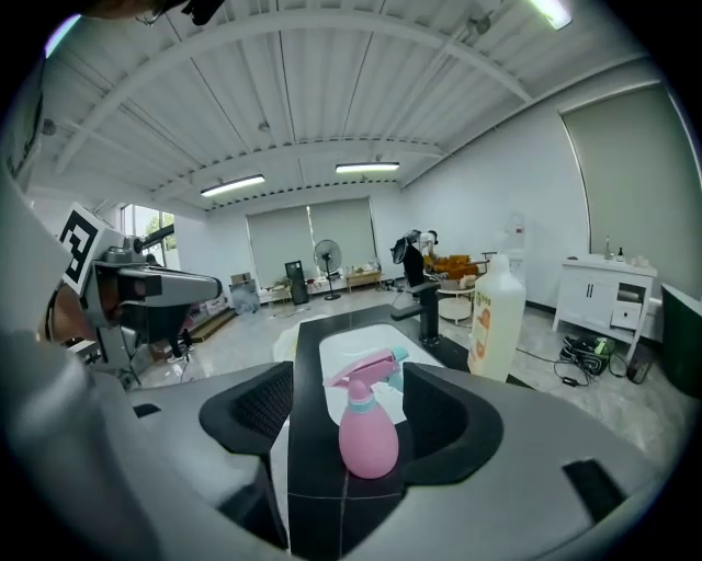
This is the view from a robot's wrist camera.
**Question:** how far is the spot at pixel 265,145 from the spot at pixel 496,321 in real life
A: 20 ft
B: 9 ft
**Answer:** B

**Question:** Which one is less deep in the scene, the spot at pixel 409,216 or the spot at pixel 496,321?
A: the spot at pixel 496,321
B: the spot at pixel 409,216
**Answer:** A

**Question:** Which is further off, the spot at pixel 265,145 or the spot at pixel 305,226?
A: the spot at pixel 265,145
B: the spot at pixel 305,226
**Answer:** B

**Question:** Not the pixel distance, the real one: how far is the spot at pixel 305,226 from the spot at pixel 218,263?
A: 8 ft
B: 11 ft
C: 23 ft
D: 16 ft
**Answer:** A

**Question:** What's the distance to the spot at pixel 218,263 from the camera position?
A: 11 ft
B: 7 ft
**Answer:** A

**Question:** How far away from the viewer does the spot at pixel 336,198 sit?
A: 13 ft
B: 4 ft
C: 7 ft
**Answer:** A

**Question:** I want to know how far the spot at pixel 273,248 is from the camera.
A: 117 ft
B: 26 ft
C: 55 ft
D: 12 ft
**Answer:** D

